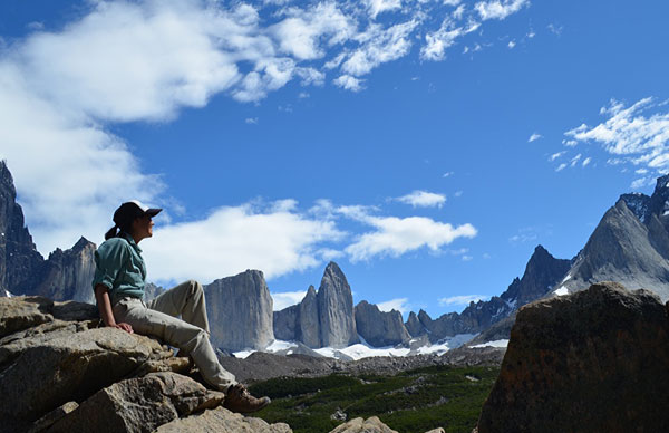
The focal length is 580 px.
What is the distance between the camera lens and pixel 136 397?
25.1 ft

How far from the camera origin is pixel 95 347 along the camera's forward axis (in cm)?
790

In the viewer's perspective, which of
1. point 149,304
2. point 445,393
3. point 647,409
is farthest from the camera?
point 445,393

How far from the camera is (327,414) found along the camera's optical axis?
60.9m

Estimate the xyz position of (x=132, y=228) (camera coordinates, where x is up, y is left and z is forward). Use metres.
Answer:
(-0.20, 3.41, 9.72)

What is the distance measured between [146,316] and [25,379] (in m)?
1.87

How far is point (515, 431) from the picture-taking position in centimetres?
737

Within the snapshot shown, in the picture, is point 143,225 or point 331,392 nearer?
point 143,225

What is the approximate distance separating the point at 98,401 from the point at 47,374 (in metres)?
0.88

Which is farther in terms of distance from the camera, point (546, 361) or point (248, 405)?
point (248, 405)

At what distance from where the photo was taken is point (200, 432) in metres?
7.78

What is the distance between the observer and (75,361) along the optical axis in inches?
303

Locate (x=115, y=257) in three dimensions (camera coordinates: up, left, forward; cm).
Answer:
(-63, 338, 890)

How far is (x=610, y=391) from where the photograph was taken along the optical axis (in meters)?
7.16

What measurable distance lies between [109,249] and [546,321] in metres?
6.48

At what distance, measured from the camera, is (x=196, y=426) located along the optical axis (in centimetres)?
785

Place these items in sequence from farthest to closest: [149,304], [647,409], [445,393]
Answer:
1. [445,393]
2. [149,304]
3. [647,409]

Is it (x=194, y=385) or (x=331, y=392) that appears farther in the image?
(x=331, y=392)

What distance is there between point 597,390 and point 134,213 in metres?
7.50

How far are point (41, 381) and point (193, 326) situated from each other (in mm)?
2237

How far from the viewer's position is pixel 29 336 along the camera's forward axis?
9305 mm

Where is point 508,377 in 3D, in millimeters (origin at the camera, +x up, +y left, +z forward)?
(-2158, -2337, 7719)

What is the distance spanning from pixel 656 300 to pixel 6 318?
33.1 feet
